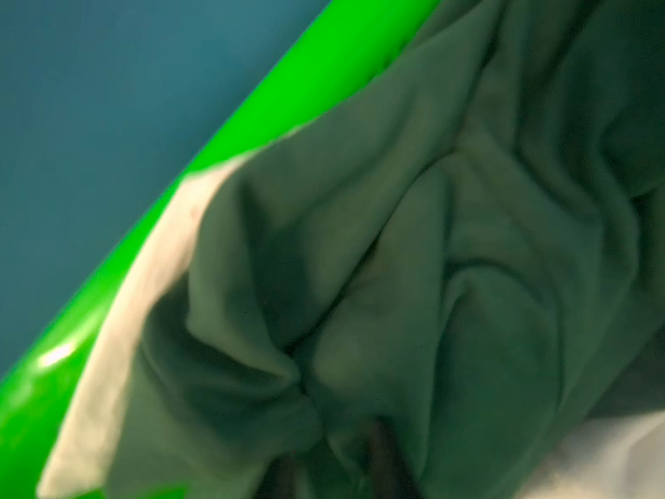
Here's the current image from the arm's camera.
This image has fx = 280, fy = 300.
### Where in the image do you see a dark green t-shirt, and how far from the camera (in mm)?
x=454, y=237, 103 mm

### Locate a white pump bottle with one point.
white pump bottle not visible

